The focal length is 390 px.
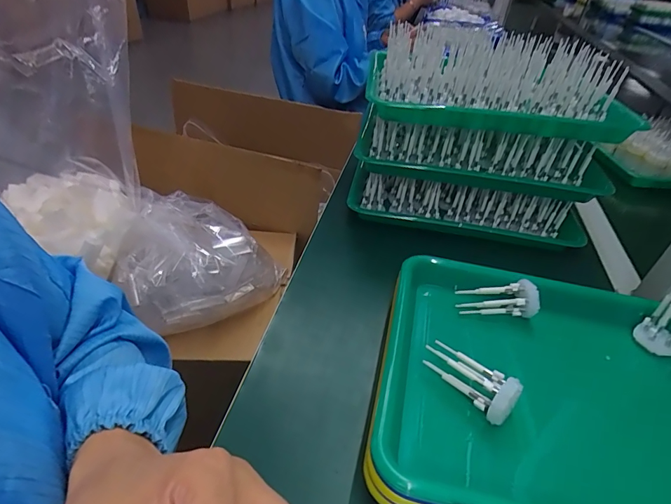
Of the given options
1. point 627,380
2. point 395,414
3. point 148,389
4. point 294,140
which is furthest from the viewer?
point 294,140

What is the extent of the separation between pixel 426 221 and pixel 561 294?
197 mm

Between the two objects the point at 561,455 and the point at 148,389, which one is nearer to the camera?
the point at 148,389

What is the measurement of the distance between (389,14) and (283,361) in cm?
194.9

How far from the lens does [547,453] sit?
1.410 ft

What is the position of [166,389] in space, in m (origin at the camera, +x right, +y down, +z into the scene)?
(-0.115, 0.094, 0.269)

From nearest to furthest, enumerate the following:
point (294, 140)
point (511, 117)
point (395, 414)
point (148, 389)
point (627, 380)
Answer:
point (148, 389), point (395, 414), point (627, 380), point (511, 117), point (294, 140)

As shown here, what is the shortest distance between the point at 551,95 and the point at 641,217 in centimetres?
45.5

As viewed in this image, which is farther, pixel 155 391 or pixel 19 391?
pixel 155 391

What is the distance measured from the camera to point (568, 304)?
415mm

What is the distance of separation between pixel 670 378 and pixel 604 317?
75mm

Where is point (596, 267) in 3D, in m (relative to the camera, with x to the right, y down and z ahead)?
(0.359, 0.022, 0.544)

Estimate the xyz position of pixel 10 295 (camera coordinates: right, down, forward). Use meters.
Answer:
(-0.189, 0.025, 0.229)

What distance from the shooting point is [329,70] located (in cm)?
111.4

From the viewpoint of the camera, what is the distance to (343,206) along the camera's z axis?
0.575m

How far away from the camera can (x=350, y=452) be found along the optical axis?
318mm

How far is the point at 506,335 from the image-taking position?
0.397 m

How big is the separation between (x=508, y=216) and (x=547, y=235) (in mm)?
58

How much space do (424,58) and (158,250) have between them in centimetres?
49.5

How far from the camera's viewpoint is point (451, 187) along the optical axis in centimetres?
60.9

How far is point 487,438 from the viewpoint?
0.988 feet

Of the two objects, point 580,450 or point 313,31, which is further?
point 313,31

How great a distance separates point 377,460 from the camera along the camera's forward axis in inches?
10.29
